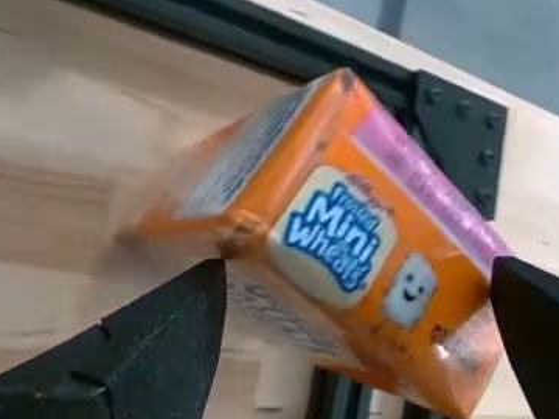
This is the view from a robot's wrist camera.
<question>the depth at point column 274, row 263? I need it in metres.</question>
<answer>0.091 m</answer>
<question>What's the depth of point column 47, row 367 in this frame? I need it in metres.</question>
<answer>0.063 m</answer>
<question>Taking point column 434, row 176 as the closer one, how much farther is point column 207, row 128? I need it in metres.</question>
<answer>0.105 m</answer>
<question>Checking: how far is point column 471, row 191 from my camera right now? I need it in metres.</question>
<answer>0.240 m</answer>
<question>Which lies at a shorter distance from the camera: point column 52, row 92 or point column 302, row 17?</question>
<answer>Point column 52, row 92</answer>
